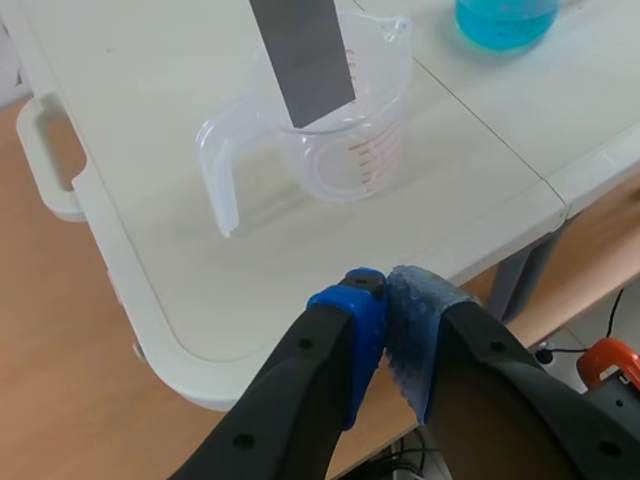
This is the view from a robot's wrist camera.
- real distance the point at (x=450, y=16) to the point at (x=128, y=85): 27.0 centimeters
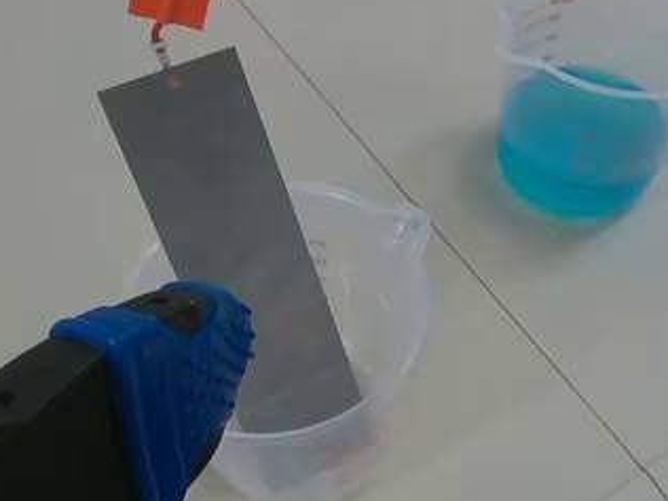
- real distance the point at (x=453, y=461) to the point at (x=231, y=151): 14.2 centimeters
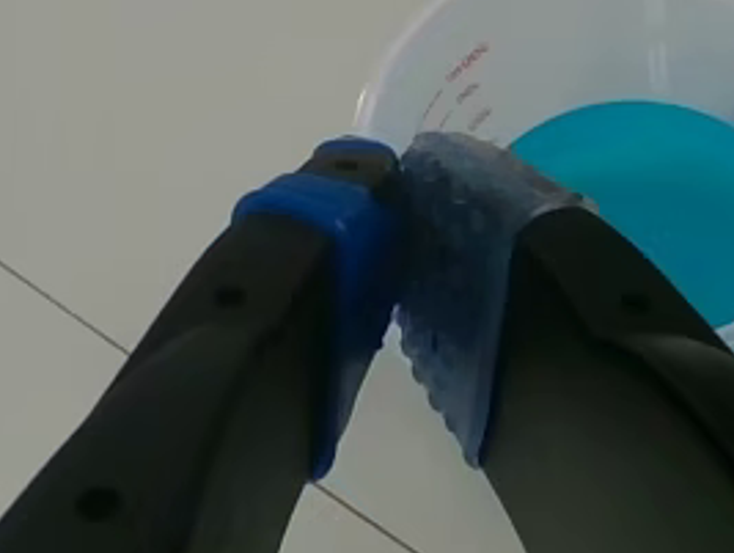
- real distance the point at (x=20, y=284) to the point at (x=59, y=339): 2.5 centimeters
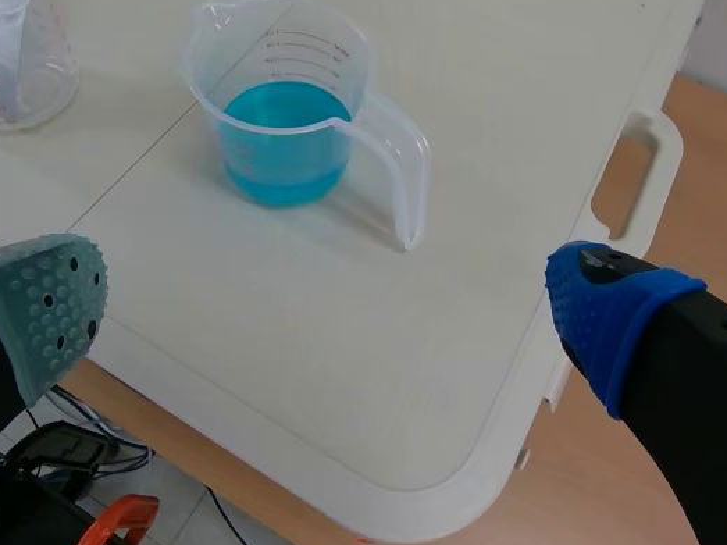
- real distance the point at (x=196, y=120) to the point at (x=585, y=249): 30.0 centimeters
